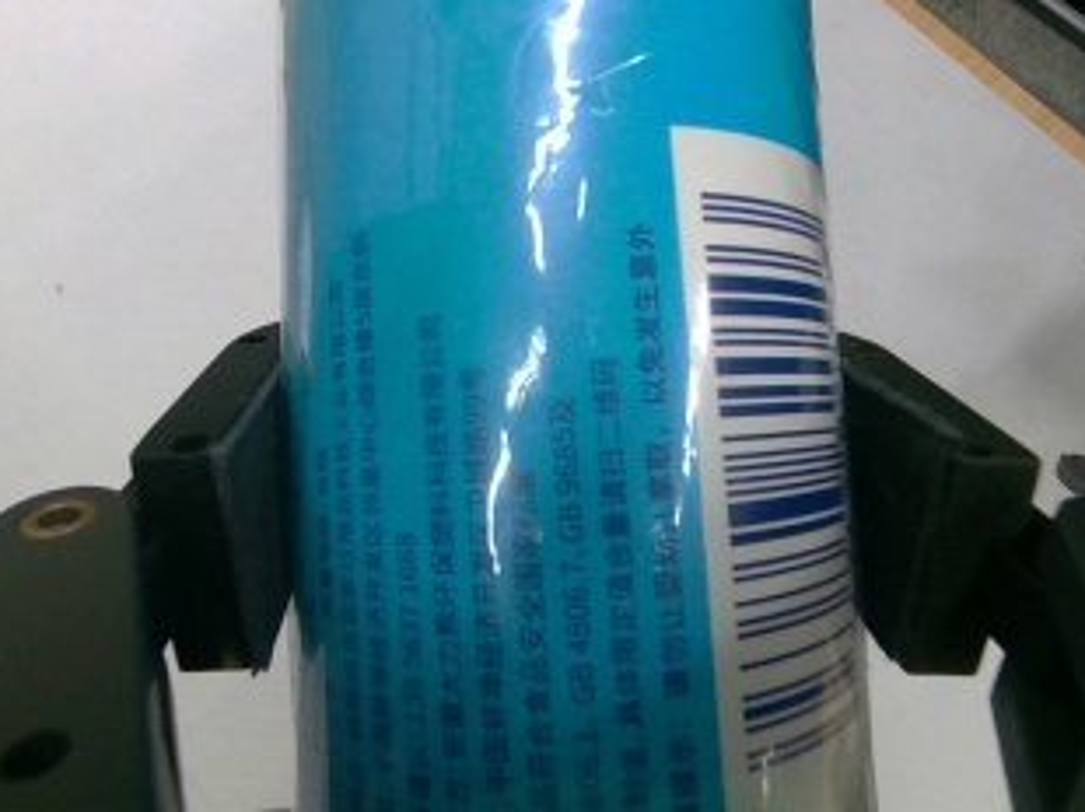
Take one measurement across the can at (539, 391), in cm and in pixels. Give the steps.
True size ≈ 5.9 cm
Edge pixels: (288, 394), (841, 389)
Apparent size = √((841 − 288)² + (394 − 389)²) = 553 px
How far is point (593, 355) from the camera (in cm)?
6.8
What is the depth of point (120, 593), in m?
0.063
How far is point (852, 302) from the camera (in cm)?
30.6
